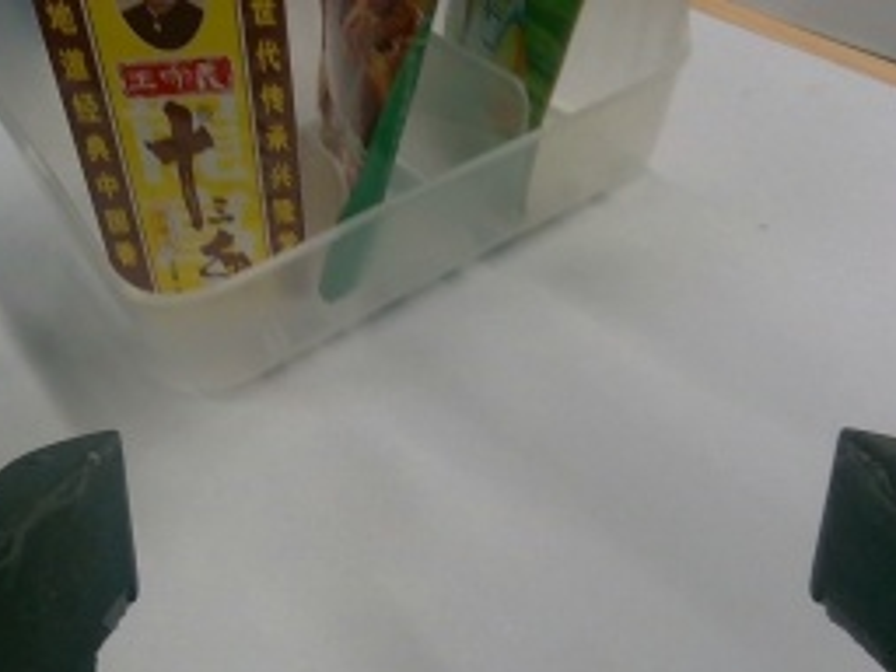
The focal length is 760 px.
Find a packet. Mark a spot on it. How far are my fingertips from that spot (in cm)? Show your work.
Where the fingertips would meet: pixel (468, 463), depth ≈ 11.2 cm
Packet: pixel (169, 64), depth ≈ 19.3 cm
Forward = object depth − fingertip depth = 19.3 − 11.2 = 8.1 cm
Right of the fingertips ≈ -6.9 cm
Down from the fingertips ≈ -9.7 cm
Straight-line distance = √(forward² + right² + down²) = √(8.1² + (-6.9)² + (-9.7)²) = 14.4 cm
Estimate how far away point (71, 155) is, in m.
0.290
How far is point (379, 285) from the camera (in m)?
0.253
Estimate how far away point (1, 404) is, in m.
0.251
